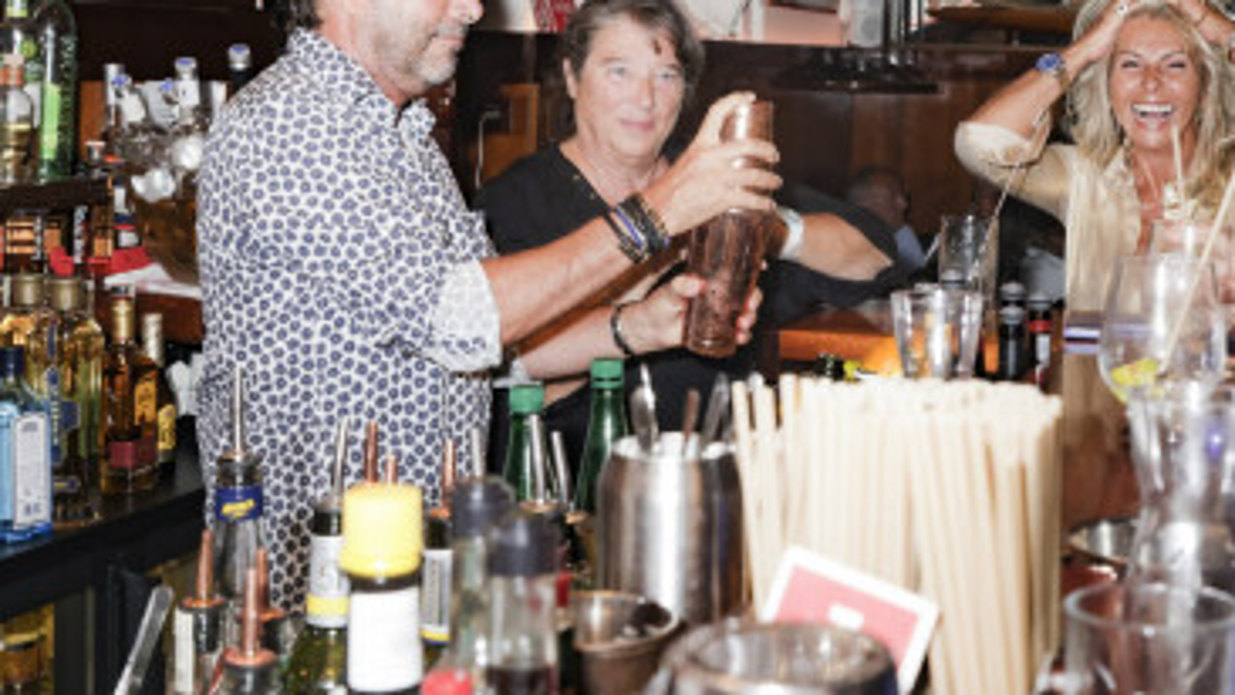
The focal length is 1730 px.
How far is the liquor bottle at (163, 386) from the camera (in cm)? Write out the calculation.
Edge pixels: (150, 311), (171, 467)
Physical size: about 26.1 cm
Apparent size = sqrt((171 - 150)^2 + (467 - 311)^2) = 157 px
Depth = focal length * physical size / apparent size = 1730 * 26.1 / 157 = 287.6 cm
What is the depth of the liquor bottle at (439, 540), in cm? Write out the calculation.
Edge pixels: (444, 442), (431, 665)
Physical size: about 15.6 cm
Apparent size = sqrt((444 - 431)^2 + (665 - 442)^2) = 223 px
Depth = focal length * physical size / apparent size = 1730 * 15.6 / 223 = 121.0 cm
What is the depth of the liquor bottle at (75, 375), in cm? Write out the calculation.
Edge pixels: (78, 277), (80, 501)
Physical size: about 35.5 cm
Apparent size = sqrt((80 - 78)^2 + (501 - 277)^2) = 224 px
Depth = focal length * physical size / apparent size = 1730 * 35.5 / 224 = 274.2 cm
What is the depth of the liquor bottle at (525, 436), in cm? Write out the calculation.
Edge pixels: (520, 382), (534, 504)
Physical size: about 11.2 cm
Apparent size = sqrt((534 - 520)^2 + (504 - 382)^2) = 123 px
Depth = focal length * physical size / apparent size = 1730 * 11.2 / 123 = 157.5 cm
